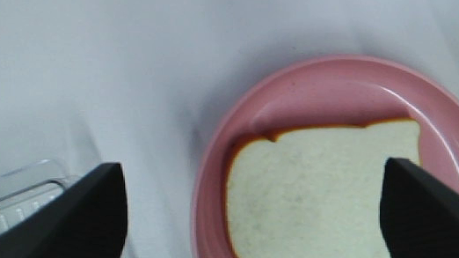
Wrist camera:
how much further forward from the gripper tips to the bread at (x=320, y=211) -> About 12.3 cm.
Is the bread at (x=320, y=211) left or right of the robot hand? -> Right.
Up or down, in the image from the gripper's camera, to point the fingers at the bread at (x=320, y=211)? -> Down.
